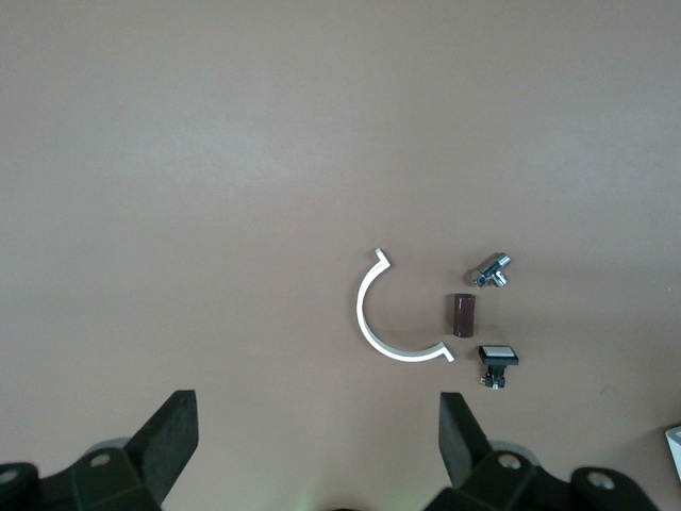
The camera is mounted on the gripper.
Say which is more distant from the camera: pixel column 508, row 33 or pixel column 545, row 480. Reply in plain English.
Pixel column 508, row 33 is the farther one.
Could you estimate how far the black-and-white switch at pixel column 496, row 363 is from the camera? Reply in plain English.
The black-and-white switch at pixel column 496, row 363 sits about 23.7 inches away.
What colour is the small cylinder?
It is dark brown.
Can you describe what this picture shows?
A black gripper is open over a plain beige-grey surface with a white curved piece, a dark brown cylinder, a shiny metal fitting and a small black part with a pale top, while a white object is partly visible at the right edge.
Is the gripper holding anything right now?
No, the gripper's fingers are open and empty.
